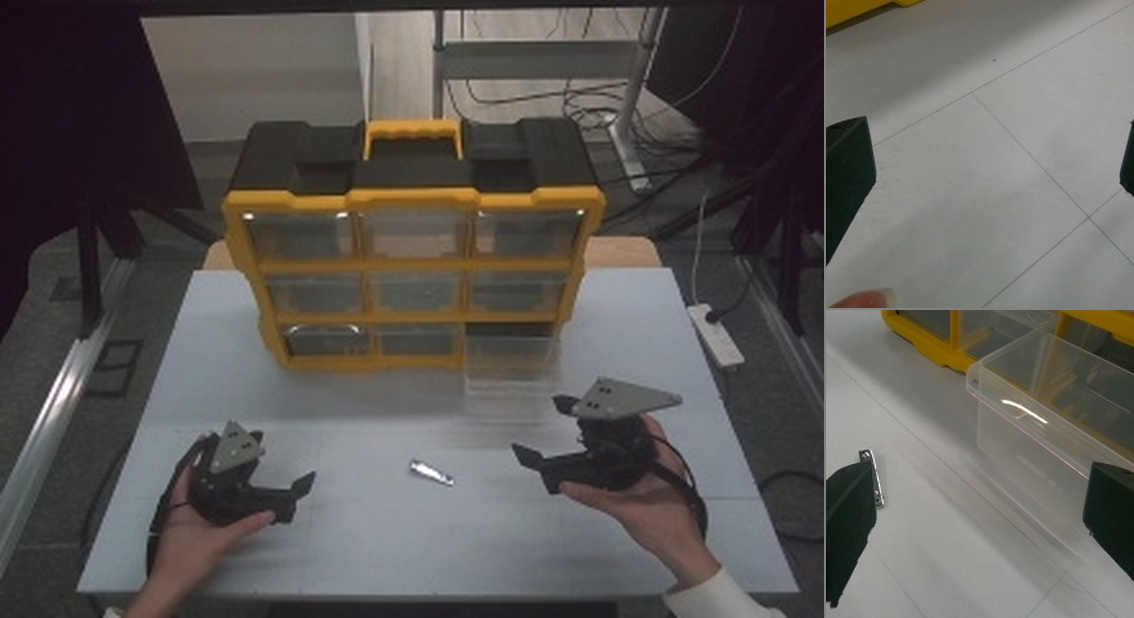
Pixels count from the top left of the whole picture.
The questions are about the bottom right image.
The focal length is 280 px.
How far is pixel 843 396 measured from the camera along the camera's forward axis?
300mm

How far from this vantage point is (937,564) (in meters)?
0.202

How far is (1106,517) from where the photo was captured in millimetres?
90

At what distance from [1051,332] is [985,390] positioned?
0.273 ft

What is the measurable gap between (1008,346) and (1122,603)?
0.188 metres

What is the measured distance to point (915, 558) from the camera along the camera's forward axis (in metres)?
0.202

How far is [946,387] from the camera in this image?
31.9 centimetres

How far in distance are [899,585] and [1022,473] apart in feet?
0.390

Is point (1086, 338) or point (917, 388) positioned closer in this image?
point (1086, 338)

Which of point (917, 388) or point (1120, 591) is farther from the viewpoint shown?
point (917, 388)

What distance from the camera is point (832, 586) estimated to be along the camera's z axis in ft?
0.209

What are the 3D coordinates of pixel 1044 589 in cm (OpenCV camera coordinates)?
(4.5, 8.7, 19.9)

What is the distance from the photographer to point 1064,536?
223mm

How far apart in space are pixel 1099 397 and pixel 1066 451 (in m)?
0.081

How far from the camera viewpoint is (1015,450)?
0.201 m

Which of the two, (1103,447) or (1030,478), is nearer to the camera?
(1103,447)

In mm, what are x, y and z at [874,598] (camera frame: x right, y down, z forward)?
(-73, 92, 184)
